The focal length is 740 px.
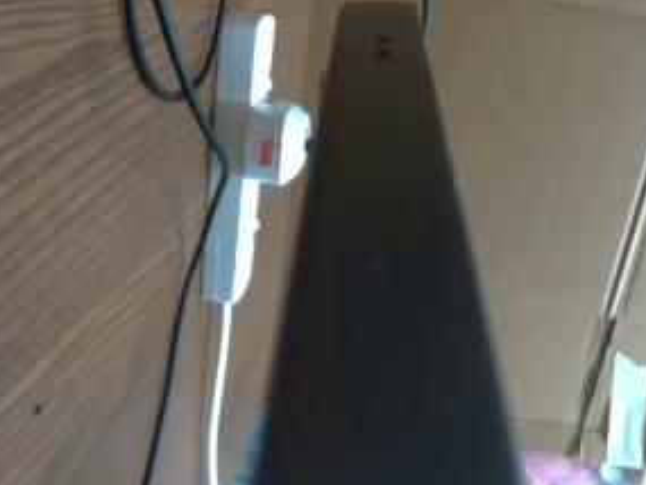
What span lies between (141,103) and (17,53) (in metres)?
0.117

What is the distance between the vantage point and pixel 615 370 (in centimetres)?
98.0

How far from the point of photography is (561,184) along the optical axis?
89.6 centimetres

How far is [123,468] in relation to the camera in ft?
1.416

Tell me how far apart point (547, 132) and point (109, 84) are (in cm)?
66.9

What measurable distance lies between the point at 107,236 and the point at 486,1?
0.628 m

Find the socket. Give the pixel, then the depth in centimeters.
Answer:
(250, 134), 48.3 centimeters

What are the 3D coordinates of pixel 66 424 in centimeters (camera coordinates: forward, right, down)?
(33.6, -11.2, 8.0)

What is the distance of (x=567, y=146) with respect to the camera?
34.55 inches

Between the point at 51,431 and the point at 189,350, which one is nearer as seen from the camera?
the point at 51,431

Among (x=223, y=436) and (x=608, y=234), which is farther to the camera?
(x=608, y=234)

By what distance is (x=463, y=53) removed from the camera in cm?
85.6

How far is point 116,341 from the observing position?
1.245 feet

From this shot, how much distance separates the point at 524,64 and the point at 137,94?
61.4cm

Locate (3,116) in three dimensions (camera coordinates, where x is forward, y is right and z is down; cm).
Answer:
(23.8, -10.0, -4.0)

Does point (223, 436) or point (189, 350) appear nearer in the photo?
point (189, 350)

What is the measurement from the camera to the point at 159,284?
438 mm

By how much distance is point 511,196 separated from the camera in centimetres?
91.0
